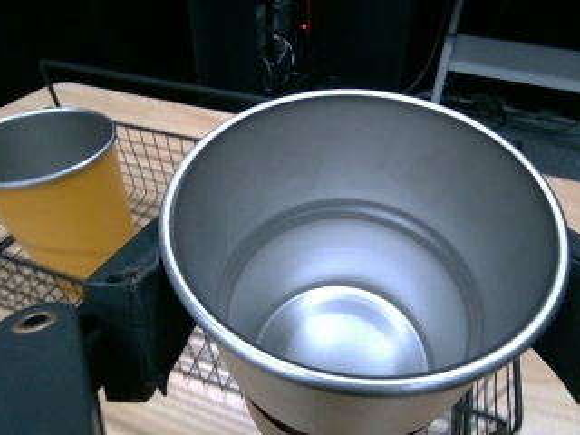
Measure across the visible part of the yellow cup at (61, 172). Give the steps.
True span ≈ 8.5 cm
Edge pixels: (6, 227), (113, 122)
Apparent span = √((113 - 6)² + (227 - 122)²) = 150 px
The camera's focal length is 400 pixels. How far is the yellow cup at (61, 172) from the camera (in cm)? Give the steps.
Distance from the camera = focal length · true span / apparent span = 400 · 8.5 / 150 = 22.7 cm
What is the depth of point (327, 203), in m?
0.109
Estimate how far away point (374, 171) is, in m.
0.102
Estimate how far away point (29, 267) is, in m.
0.201
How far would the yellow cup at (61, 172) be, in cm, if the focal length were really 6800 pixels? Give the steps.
Distance from the camera = focal length · true span / apparent span = 6800 · 8.5 / 150 = 385.3 cm
